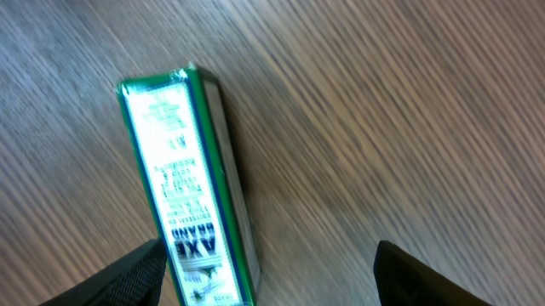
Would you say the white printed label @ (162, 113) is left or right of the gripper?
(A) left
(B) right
(A) left
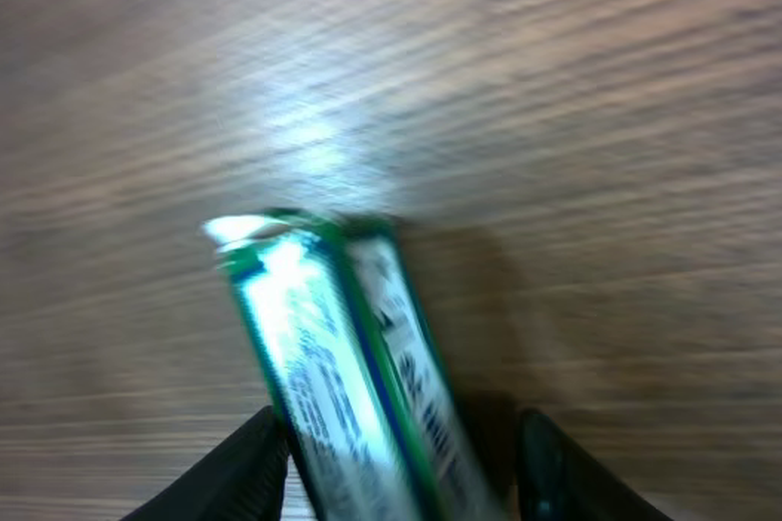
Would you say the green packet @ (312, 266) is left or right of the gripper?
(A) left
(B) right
(A) left
